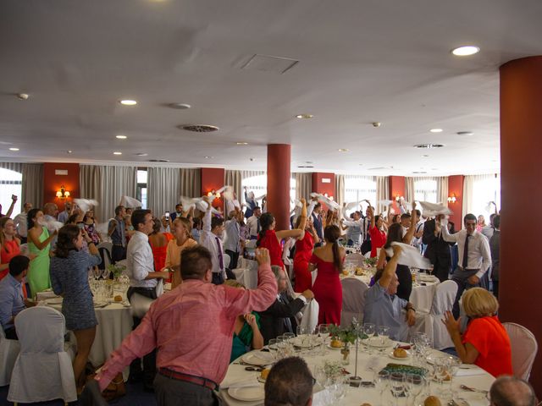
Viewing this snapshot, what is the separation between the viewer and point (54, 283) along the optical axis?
4121 mm

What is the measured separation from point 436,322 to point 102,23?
16.0 feet

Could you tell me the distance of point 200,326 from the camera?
2352 mm

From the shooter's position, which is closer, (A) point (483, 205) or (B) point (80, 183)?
(B) point (80, 183)

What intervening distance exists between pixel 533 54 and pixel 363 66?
148 centimetres

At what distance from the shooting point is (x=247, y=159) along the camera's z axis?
14711 millimetres

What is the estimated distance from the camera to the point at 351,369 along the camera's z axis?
2.99 meters

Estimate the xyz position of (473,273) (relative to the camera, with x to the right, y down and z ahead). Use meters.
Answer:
(2.95, 1.03, 6.59)

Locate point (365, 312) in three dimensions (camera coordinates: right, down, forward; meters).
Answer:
(0.84, 0.98, 4.04)

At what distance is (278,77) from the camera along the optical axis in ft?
16.0

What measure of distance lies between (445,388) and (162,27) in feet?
10.3

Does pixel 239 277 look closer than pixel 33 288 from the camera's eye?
No

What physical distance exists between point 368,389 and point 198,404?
993mm

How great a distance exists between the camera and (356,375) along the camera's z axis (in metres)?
2.84

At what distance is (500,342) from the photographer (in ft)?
9.71

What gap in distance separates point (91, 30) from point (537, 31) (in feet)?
11.3

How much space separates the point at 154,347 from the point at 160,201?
1545 centimetres

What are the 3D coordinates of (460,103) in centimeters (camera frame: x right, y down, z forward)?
(255, -134, 610)

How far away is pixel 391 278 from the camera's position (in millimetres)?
3990

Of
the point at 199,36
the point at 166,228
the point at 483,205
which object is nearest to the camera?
the point at 199,36

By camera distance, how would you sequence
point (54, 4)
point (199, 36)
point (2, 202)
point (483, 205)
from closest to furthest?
point (54, 4)
point (199, 36)
point (2, 202)
point (483, 205)

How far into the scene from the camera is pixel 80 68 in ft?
15.1

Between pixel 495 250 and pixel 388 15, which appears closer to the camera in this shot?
pixel 388 15
